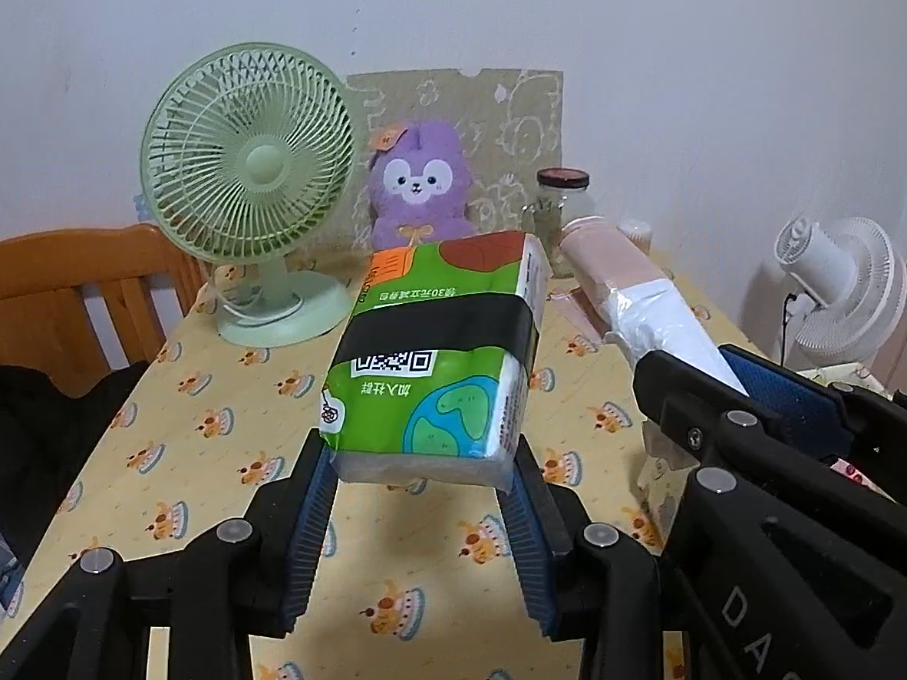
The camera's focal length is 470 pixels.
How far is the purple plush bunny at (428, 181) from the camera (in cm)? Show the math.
Real size ≈ 14.0 cm
Edge pixels: (369, 190), (470, 175)
Size in the image = √((470 - 369)² + (190 - 175)²) = 102 px
Depth = focal length × real size / size in the image = 470 × 14.0 / 102 = 64.5 cm
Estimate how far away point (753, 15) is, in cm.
53.3
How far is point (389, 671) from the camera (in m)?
0.214
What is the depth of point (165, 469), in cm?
35.8
